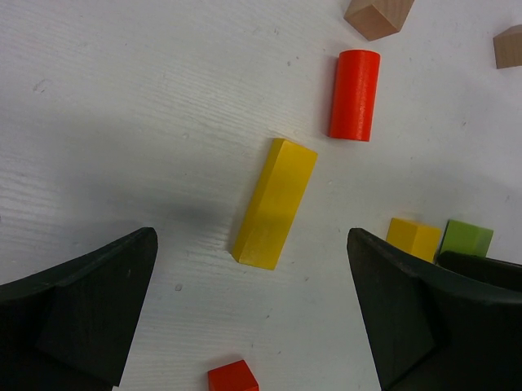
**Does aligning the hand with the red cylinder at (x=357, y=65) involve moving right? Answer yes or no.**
yes

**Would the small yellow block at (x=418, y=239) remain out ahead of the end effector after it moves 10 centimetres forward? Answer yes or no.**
no

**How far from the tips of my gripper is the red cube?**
9.9 centimetres

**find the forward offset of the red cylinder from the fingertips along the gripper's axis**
9.6 centimetres

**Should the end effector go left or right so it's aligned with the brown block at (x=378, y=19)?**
right

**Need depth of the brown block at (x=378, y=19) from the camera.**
17.9 centimetres

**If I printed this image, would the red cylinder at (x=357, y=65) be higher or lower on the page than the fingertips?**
higher

